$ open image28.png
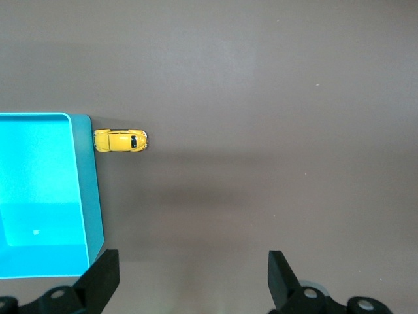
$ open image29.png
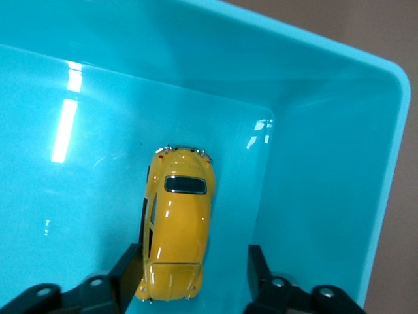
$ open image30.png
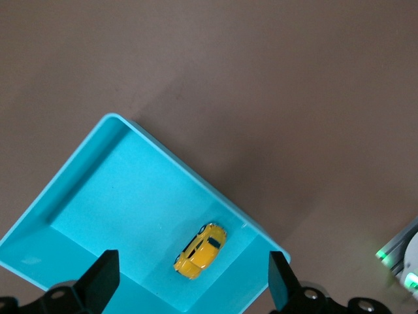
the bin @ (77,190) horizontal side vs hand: left
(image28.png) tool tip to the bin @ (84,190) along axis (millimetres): 318
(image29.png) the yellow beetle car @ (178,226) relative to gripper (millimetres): 9 to the left, 24 up, 12 back
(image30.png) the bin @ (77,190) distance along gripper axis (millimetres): 228
